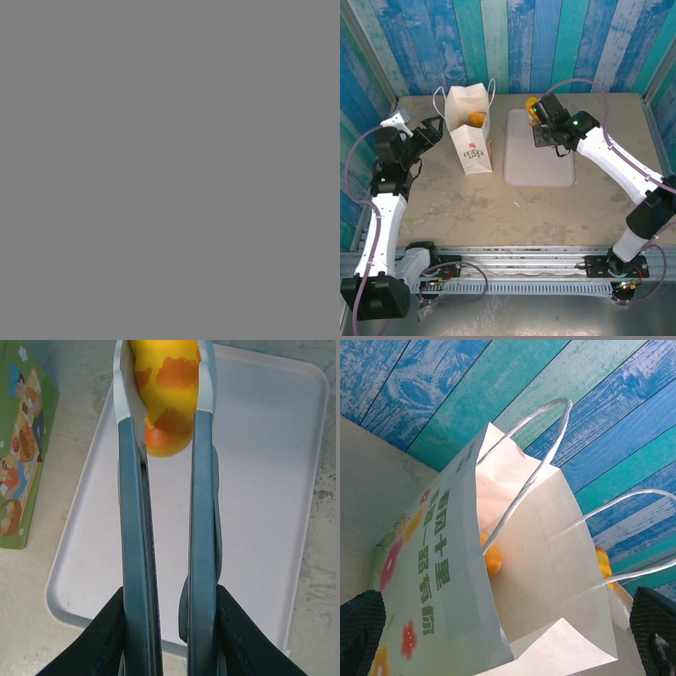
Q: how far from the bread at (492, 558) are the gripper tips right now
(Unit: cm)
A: 24.6 centimeters.
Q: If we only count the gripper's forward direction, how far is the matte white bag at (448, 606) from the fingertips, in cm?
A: 6.1 centimeters.
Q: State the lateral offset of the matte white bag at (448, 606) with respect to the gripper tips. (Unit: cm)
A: Left 3.9 centimeters.
